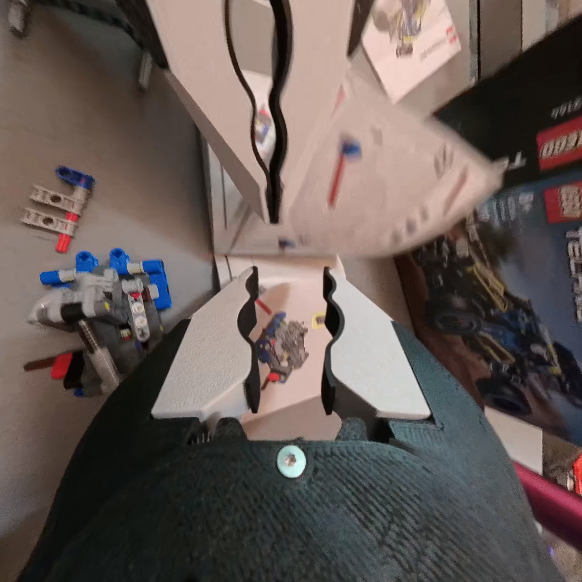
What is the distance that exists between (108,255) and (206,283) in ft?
0.20

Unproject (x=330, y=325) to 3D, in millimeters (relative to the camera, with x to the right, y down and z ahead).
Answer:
(17, 15, 106)

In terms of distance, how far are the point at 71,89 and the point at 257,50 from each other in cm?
13.0

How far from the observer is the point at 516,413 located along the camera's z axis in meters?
0.20

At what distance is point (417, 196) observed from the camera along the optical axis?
0.432ft

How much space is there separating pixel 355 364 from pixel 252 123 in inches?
3.52

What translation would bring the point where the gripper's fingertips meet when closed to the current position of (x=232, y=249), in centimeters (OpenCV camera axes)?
(-4.2, -1.6, 2.3)

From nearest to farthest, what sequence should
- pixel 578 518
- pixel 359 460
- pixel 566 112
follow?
pixel 359 460 → pixel 566 112 → pixel 578 518

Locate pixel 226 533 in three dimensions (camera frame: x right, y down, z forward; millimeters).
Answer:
(-11, 40, 41)

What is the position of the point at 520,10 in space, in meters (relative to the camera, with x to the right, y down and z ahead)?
(0.304, -0.372, 0.324)

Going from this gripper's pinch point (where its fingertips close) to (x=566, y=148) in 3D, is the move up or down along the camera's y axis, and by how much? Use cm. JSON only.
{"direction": "up", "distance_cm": 5.9}

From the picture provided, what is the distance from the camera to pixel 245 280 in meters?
0.12

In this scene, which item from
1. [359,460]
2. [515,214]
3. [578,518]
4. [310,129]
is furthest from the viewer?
[578,518]

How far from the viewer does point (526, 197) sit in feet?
0.48

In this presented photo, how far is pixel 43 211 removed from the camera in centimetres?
14.1

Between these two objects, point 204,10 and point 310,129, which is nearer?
point 204,10

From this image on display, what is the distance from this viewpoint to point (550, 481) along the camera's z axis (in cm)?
32.6

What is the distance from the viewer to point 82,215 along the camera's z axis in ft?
0.48

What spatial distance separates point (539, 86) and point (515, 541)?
7.70 inches

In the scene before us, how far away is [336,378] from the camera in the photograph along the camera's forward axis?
0.07 meters

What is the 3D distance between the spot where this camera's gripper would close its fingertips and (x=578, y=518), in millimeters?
456

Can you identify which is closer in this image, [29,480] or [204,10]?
[204,10]

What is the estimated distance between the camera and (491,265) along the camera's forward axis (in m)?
0.17

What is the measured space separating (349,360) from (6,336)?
186mm

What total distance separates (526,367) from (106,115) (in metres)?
0.33

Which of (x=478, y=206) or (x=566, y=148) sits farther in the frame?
(x=478, y=206)

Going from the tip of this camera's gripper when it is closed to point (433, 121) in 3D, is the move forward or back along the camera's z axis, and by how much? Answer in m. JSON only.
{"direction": "forward", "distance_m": 0.024}
